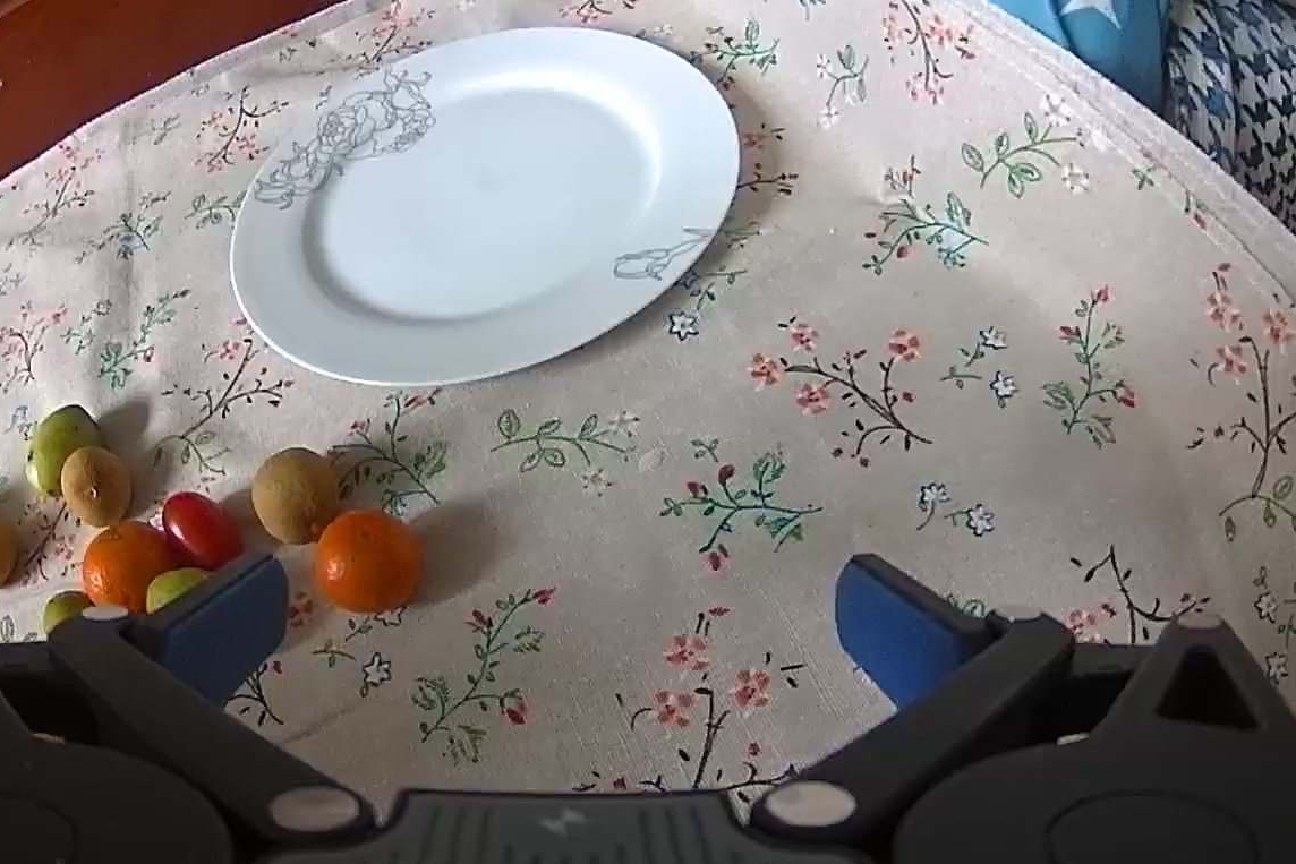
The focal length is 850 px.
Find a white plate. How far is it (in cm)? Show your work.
Position in the image: (485, 205)
Edges: (231, 276), (738, 136)
Apparent size = sqrt((738 - 231)^2 + (276 - 136)^2) = 526 px
True size: about 20.5 cm
Depth = focal length * true size / apparent size = 850 * 20.5 / 526 = 33.1 cm
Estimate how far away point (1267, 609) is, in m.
0.172
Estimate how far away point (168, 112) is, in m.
0.426
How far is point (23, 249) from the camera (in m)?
0.394
